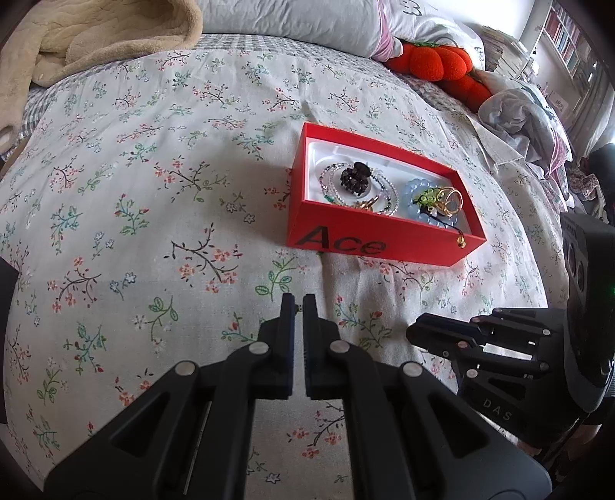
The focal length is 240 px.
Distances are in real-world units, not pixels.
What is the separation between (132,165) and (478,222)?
0.345m

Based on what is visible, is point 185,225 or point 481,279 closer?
point 185,225

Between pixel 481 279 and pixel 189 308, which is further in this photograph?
pixel 481 279

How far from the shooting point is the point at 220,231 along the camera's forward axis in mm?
177

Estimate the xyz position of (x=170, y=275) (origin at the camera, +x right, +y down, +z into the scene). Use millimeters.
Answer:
(-88, 23, 146)

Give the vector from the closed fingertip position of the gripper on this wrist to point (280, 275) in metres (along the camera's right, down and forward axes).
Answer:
(-0.012, -0.010, 0.042)

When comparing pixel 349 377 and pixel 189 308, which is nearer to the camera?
pixel 349 377

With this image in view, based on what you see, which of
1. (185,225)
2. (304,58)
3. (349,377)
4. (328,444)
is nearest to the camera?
(349,377)

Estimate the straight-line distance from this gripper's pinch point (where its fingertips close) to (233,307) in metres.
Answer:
0.050

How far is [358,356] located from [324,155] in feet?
0.532

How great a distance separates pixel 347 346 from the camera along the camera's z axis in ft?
0.251

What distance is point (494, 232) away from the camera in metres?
0.267

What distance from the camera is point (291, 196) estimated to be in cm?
19.5

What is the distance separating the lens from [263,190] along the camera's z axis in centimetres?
20.8

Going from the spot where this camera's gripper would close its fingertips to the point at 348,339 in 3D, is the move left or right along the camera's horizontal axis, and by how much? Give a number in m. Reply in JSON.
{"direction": "right", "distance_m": 0.038}

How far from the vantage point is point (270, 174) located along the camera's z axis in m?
0.218

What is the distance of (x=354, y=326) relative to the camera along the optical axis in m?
0.168

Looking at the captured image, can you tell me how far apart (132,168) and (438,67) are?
849 mm

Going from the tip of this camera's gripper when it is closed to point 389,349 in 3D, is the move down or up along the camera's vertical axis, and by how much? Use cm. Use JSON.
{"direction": "down", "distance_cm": 4.5}

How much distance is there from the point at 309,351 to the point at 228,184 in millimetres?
162

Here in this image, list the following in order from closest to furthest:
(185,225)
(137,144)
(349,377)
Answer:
(349,377) < (185,225) < (137,144)

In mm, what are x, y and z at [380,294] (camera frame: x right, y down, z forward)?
(66, 41, 177)

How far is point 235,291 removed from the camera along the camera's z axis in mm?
158

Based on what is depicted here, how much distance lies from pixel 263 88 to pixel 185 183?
8.75 inches

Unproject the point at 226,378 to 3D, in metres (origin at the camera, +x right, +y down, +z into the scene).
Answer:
(-0.022, 0.042, 0.062)

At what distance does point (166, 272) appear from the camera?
0.480ft

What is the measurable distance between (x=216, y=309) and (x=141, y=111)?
1.016 feet
